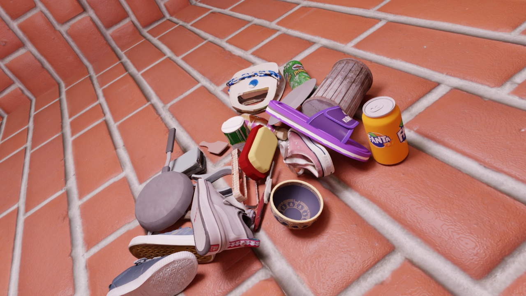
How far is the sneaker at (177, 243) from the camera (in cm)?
88.7
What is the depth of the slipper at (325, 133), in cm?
87.8
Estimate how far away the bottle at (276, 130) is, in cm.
110.8
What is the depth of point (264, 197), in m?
0.882
